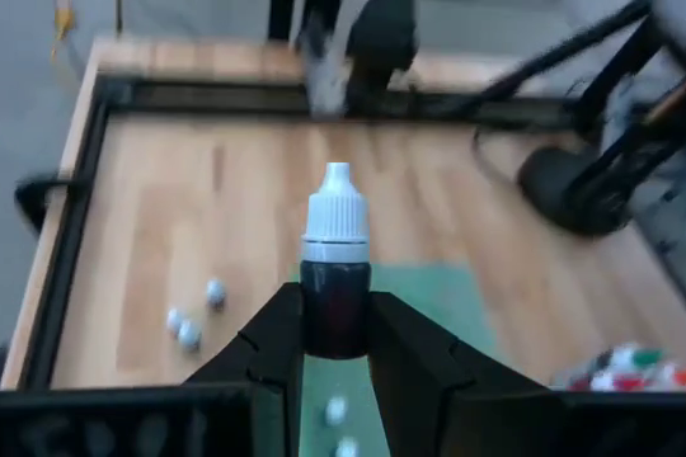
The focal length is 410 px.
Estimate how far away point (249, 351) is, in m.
0.068
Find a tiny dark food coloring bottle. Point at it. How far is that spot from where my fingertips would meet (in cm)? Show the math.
Where the fingertips would meet: at (340, 304), depth ≈ 11.0 cm
Tiny dark food coloring bottle: at (338, 229), depth ≈ 9.9 cm
Forward = object depth − fingertip depth = 9.9 − 11.0 = -1.1 cm
Right of the fingertips ≈ -0.1 cm
Down from the fingertips ≈ -2.0 cm
Total distance = √(forward² + right² + down²) = √((-1.1)² + (-0.1)² + (-2.0)²) = 2.3 cm
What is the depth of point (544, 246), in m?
0.534
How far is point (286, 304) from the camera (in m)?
0.091
